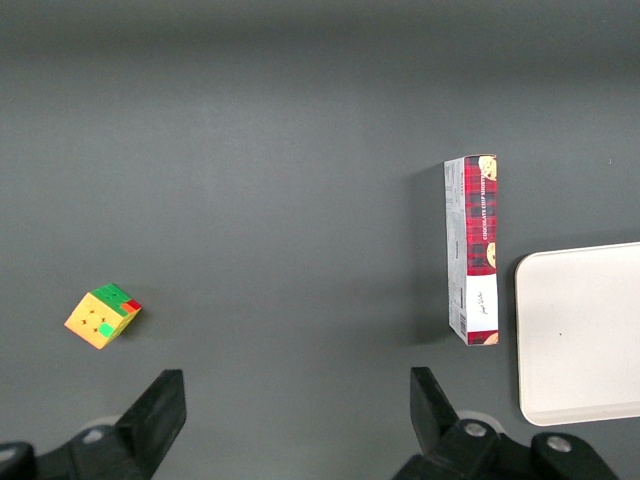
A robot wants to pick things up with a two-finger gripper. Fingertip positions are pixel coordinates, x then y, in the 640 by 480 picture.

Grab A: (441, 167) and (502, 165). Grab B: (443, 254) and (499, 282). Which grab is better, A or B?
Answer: B

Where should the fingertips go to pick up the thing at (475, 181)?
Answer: [[440, 250], [501, 247]]

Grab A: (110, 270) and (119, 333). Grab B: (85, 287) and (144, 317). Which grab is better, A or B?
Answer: B

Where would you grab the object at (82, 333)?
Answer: [[81, 298], [130, 332]]

